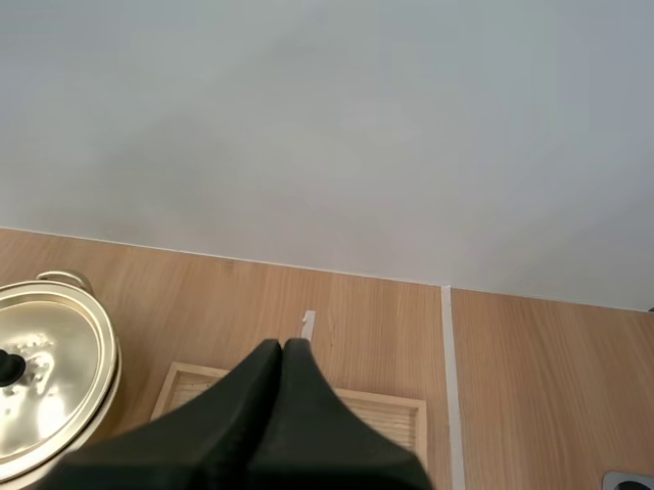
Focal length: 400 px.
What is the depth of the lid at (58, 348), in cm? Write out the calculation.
Physical size ≈ 16.3 cm
Opposite edges: (58, 272), (58, 451)
Apparent size = 451 − 272 = 179 px
Distance = focal length × physical size / apparent size = 400 × 16.3 / 179 = 36.4 cm
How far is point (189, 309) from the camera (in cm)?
46.4
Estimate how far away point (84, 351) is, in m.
0.355
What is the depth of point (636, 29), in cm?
24.2
